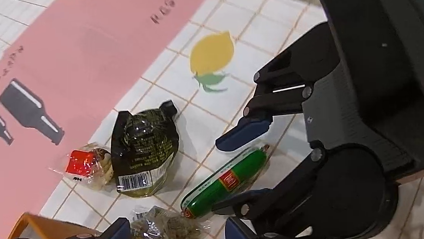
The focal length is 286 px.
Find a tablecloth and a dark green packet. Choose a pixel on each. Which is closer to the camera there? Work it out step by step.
Tablecloth: pixel (85, 53), depth ≈ 35.3 cm
Dark green packet: pixel (143, 150), depth ≈ 25.6 cm
Compare the depths: 25.6 < 35.3
Answer: dark green packet
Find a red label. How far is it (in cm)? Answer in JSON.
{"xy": [87, 165], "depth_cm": 23.9}
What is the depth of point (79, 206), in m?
0.277
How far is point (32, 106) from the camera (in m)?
0.345
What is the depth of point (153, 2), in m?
0.354
